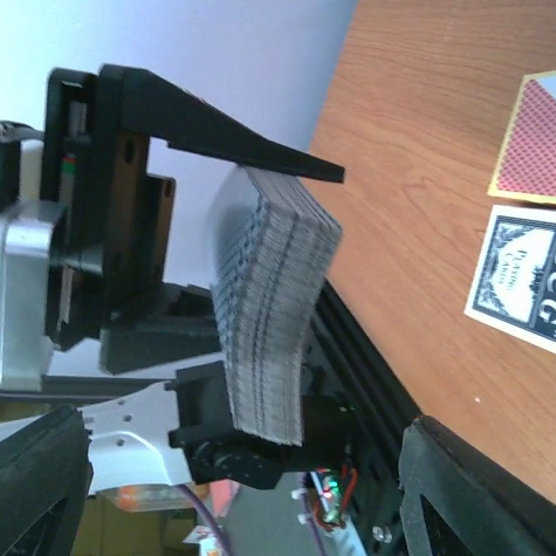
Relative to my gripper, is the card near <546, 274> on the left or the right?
right
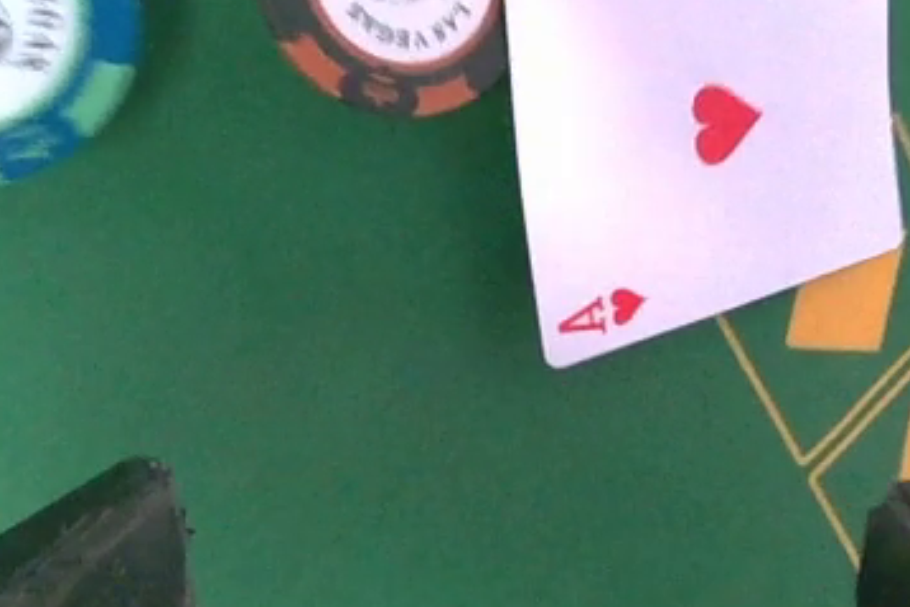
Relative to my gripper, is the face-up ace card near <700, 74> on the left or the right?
right
